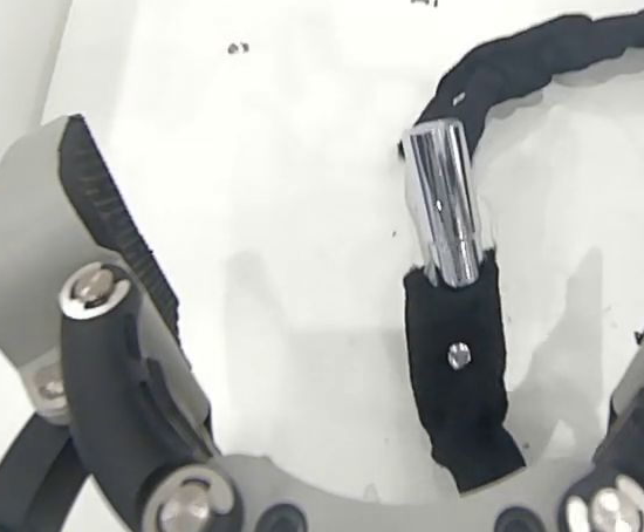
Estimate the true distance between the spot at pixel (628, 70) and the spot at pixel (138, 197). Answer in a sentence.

The straight-line distance between the spot at pixel (628, 70) and the spot at pixel (138, 197) is 0.197 meters.

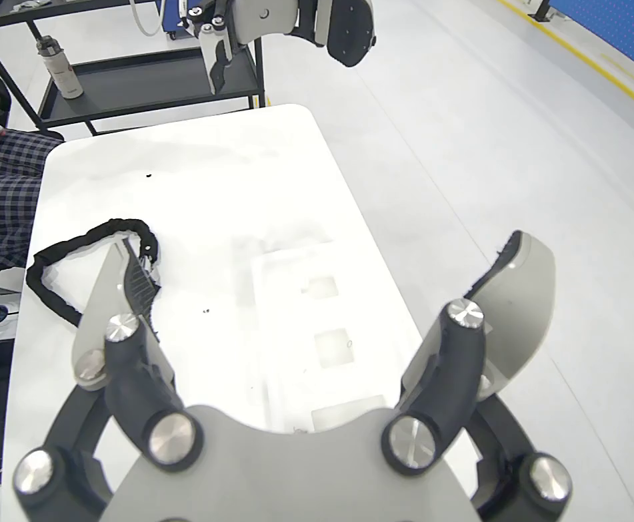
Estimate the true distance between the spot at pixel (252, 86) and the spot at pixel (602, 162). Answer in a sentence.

The straight-line distance between the spot at pixel (252, 86) and the spot at pixel (602, 162) is 1.790 meters.

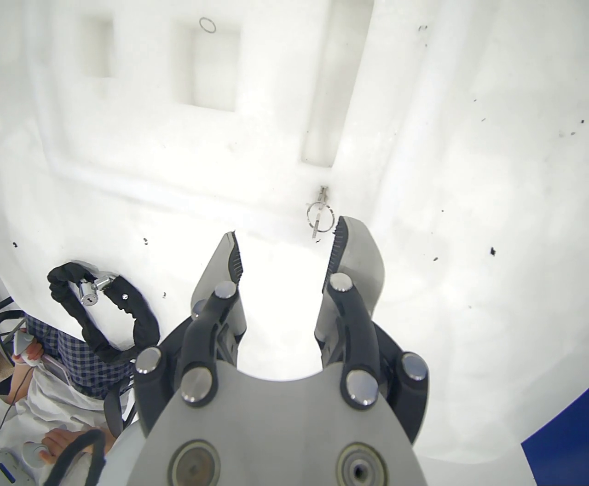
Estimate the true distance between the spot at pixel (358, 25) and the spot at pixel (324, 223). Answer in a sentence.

The straight-line distance between the spot at pixel (358, 25) and the spot at pixel (324, 223) is 0.110 meters.

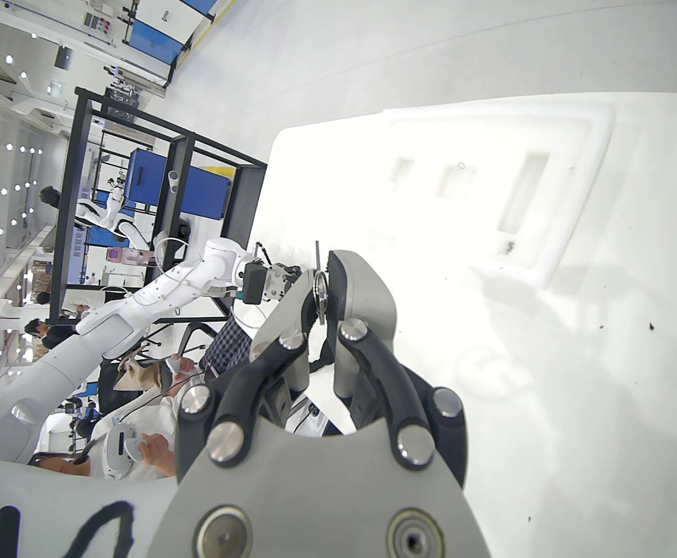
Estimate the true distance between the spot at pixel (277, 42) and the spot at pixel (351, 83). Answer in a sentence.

The straight-line distance between the spot at pixel (277, 42) and the spot at pixel (351, 83) is 1.255 meters.

